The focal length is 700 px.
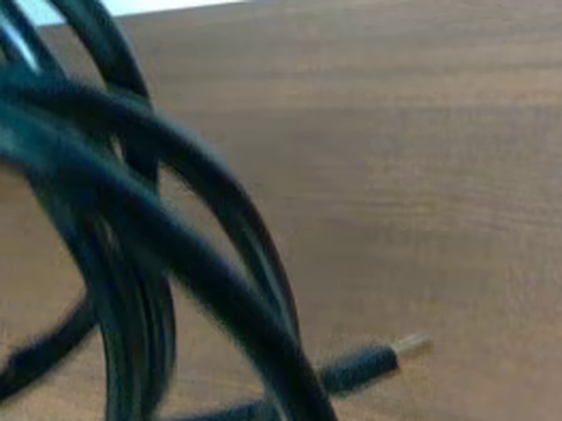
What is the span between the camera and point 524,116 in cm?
48.9

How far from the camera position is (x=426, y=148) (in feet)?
1.664

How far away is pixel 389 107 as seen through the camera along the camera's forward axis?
0.543 m

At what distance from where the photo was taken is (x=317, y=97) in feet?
1.920

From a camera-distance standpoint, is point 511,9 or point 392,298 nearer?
point 392,298

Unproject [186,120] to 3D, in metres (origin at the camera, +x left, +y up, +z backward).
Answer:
(0.088, 0.083, -0.636)

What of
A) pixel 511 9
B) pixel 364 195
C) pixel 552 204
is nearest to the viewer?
pixel 552 204

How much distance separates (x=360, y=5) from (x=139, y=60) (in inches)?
9.56

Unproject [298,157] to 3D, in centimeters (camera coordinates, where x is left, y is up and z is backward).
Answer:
(-1.2, 4.2, -55.3)

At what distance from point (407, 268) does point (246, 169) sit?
0.170 m

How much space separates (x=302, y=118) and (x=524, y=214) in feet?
0.667

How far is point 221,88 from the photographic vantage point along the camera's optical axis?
64.3 cm

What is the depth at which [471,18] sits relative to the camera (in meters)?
0.565

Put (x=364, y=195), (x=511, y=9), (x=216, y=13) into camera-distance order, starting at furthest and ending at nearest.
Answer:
(x=216, y=13)
(x=511, y=9)
(x=364, y=195)

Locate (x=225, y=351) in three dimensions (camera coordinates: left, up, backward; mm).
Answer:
(39, -96, -474)

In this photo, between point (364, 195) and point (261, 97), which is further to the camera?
point (261, 97)

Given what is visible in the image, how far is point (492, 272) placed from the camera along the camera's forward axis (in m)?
0.432

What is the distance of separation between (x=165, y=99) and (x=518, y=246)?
1.222ft

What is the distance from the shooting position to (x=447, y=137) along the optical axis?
1.655 feet

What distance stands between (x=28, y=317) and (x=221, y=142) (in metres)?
0.221

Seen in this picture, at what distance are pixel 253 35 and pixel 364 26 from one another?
0.116 metres

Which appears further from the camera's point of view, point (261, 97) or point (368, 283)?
point (261, 97)

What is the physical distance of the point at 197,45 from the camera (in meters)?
0.699
